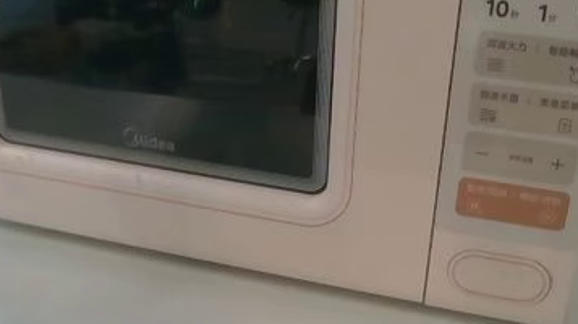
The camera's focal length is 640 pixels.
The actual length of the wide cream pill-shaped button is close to 5.7cm.
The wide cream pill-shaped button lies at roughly 35.8cm from the camera.
